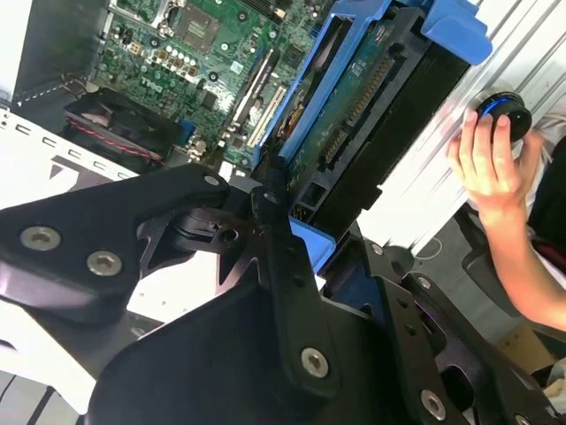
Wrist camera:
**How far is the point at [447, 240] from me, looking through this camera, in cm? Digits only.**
161.4

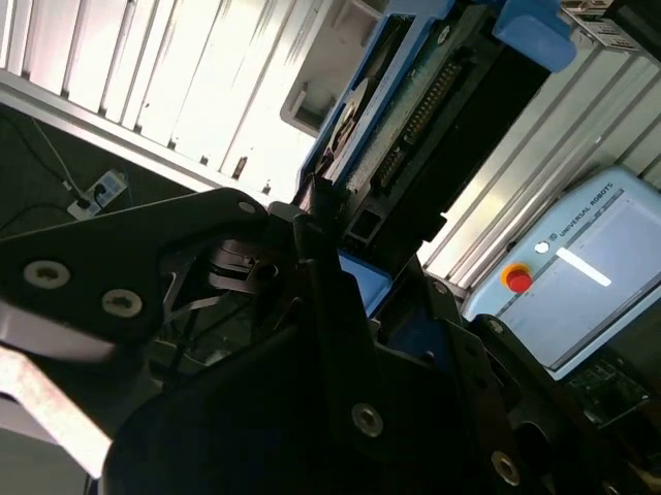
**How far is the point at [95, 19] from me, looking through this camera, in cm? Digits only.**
40.7

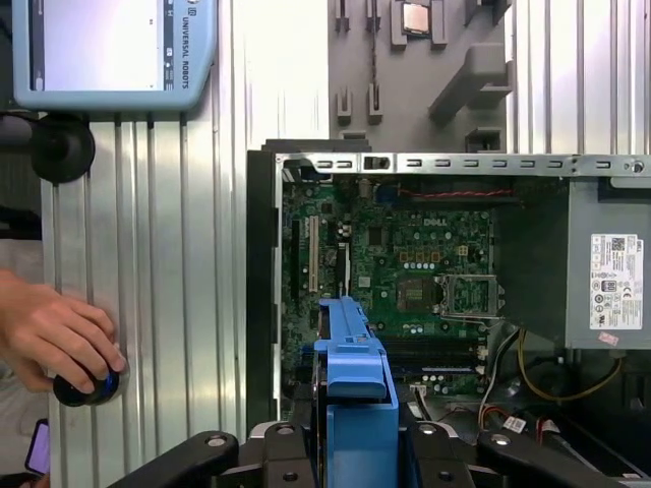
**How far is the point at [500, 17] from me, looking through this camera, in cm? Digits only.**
46.0

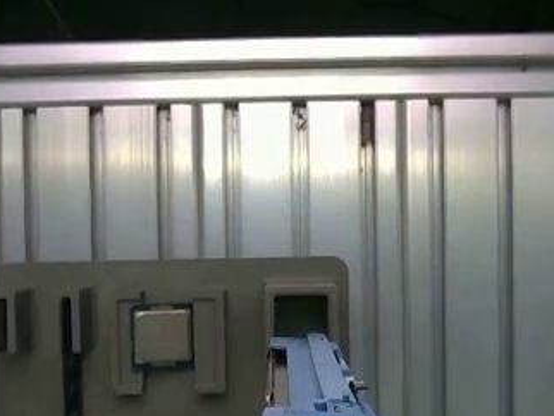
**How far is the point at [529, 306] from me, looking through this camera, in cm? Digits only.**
40.1

